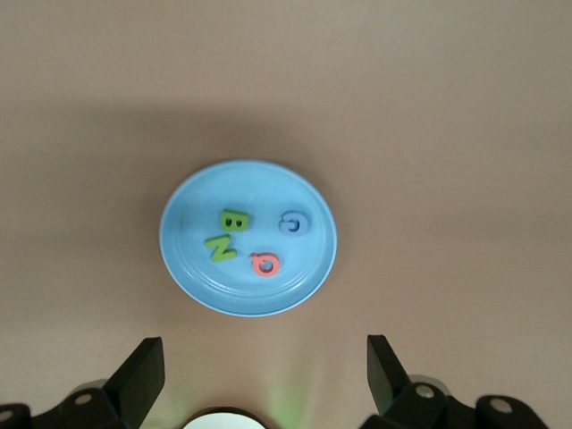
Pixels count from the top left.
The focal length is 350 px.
> What's the remaining forward stroke to the blue plate at pixel (192, 268)? No need to be exact.
252 mm
> For alignment with the blue plate at pixel (192, 268), is a left correction of the hand required?
Yep
